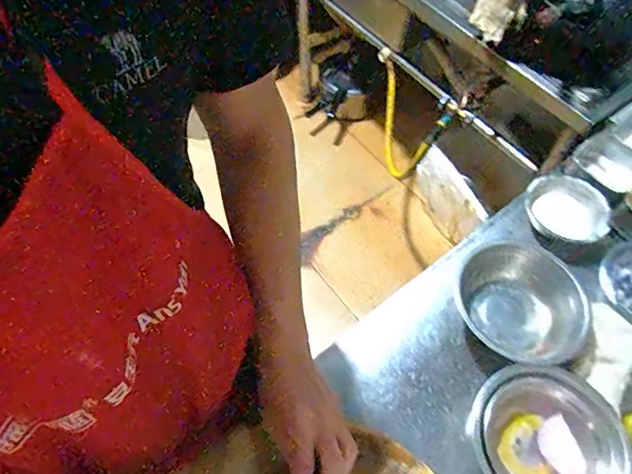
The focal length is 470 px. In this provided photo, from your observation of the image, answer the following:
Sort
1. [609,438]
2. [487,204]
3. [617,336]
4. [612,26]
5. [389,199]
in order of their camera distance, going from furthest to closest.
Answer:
[389,199], [487,204], [612,26], [617,336], [609,438]

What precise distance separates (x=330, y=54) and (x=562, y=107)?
131.0 cm

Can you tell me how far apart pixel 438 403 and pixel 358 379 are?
11.1 cm

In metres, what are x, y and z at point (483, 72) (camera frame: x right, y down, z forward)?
(0.413, -0.405, 1.167)

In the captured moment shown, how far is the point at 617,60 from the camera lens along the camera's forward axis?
1.23 metres

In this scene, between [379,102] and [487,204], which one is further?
[379,102]

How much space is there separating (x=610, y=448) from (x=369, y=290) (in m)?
1.23

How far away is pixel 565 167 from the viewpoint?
0.85 m

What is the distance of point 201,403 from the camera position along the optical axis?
442 mm

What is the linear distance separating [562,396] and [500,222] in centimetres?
30.7

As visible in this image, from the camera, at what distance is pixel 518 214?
810 millimetres

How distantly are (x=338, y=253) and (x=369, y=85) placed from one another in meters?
0.75

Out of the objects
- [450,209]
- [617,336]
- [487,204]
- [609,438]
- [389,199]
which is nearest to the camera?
[609,438]

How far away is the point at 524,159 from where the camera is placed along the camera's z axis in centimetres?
125.6

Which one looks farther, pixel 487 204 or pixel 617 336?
pixel 487 204

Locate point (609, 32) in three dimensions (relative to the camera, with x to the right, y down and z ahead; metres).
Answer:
(0.757, -0.528, 1.223)

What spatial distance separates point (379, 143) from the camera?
205.8 centimetres

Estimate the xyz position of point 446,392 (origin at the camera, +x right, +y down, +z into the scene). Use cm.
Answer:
(18.1, 21.5, 65.6)

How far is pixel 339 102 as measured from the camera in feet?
7.03

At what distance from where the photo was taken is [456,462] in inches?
23.92

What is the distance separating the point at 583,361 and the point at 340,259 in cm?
126.1

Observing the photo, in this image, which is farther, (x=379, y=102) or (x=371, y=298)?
(x=379, y=102)

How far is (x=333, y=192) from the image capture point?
2.03 metres
